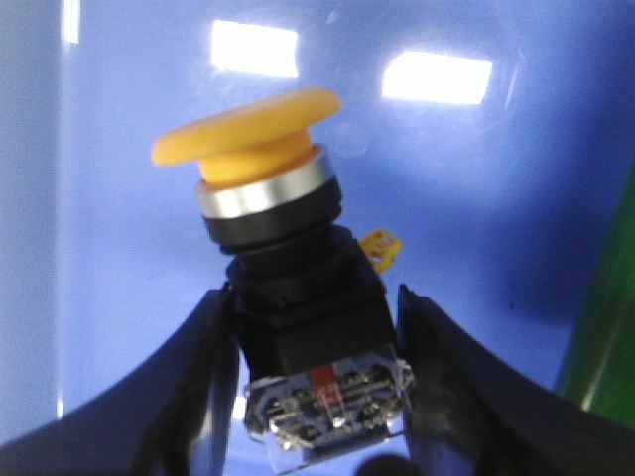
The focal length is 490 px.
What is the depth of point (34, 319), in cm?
19.2
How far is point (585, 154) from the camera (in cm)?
16.2
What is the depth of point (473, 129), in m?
0.164
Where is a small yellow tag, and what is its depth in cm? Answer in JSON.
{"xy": [382, 249], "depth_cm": 13.4}
